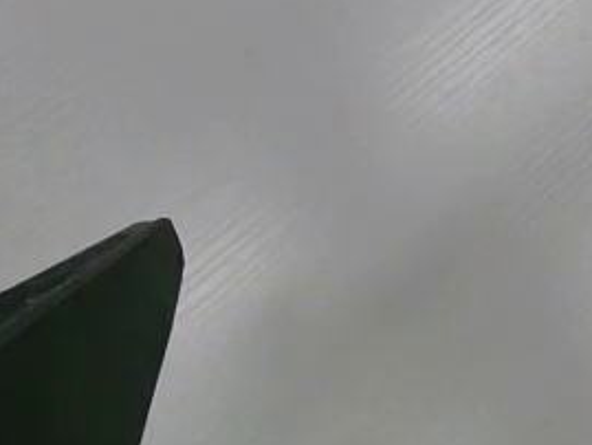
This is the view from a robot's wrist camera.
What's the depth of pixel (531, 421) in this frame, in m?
Looks like 0.365 metres.
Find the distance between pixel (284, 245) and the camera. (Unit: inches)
That's 14.6 inches.
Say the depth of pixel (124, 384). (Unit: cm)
The depth is 13.5 centimetres.
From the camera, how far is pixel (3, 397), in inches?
I'd estimate 4.0 inches.
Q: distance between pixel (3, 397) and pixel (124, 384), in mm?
The distance is about 35 millimetres.
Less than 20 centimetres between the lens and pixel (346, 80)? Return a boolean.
false
